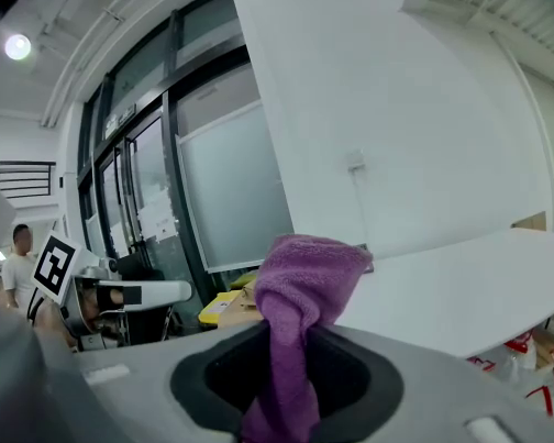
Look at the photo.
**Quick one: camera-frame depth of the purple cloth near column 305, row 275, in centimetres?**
9.4 cm

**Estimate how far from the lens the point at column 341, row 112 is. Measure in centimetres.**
76.7 cm

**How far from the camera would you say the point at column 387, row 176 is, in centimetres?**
72.4 cm

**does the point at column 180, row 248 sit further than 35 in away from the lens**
Yes

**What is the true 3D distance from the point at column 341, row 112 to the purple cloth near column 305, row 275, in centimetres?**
95.8 cm

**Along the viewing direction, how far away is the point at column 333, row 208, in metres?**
0.809 m

